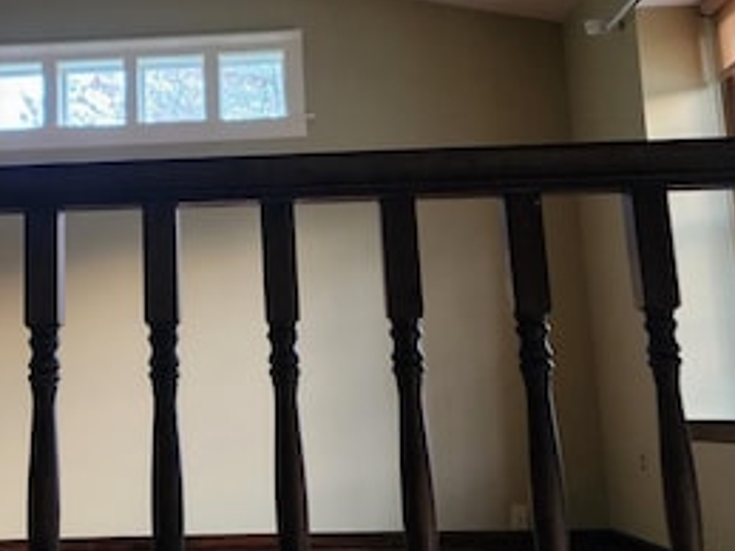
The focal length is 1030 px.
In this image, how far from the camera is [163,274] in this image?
3.27 feet

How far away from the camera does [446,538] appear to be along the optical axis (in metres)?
4.59

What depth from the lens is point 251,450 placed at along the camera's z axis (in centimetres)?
458

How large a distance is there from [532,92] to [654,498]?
1.84 meters

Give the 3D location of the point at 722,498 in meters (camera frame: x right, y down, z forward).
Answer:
(1.16, 0.73, 3.77)

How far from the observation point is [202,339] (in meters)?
4.59

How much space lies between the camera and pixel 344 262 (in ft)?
15.4

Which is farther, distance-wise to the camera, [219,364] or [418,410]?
[219,364]

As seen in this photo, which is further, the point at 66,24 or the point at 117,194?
the point at 66,24

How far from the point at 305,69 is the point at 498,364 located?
1.60 meters

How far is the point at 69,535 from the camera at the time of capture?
442 cm

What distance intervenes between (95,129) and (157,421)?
394cm

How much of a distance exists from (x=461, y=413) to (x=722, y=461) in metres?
1.24

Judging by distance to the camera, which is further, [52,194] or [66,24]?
[66,24]

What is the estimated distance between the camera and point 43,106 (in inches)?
184

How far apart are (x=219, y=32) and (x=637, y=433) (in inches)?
98.4

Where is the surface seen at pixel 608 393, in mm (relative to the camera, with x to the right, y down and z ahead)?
(1007, 489, 4709)

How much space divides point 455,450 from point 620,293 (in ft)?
3.21

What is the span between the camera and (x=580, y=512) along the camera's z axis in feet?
15.7

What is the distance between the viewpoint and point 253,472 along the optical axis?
4.57m

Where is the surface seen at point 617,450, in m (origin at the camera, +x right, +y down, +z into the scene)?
(1.02, 0.72, 4.64)
